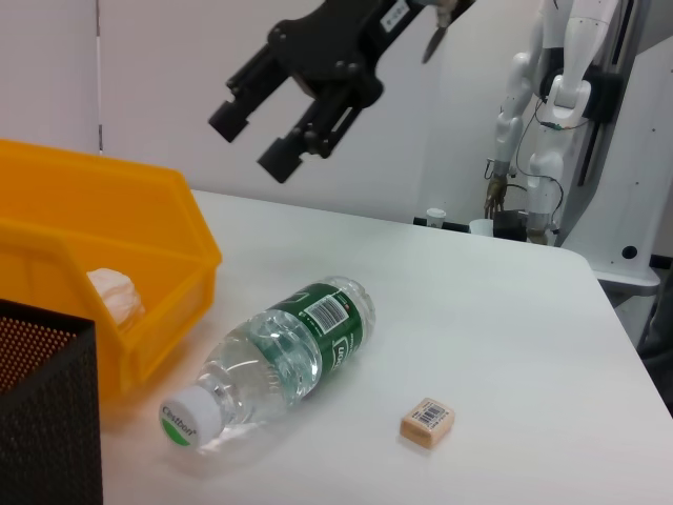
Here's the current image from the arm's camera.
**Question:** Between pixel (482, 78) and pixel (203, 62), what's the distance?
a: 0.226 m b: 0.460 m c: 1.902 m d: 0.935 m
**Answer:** c

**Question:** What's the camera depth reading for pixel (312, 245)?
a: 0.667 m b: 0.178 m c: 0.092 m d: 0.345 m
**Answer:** a

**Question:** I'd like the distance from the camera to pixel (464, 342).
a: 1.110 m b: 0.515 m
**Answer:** b

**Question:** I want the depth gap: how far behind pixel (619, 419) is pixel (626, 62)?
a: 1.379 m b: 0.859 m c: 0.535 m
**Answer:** a

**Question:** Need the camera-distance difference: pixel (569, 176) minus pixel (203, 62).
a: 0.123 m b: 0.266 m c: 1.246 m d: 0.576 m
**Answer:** c

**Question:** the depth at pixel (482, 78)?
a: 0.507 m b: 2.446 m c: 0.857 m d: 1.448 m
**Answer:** b

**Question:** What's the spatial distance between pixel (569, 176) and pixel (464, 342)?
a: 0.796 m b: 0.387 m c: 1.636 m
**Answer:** c

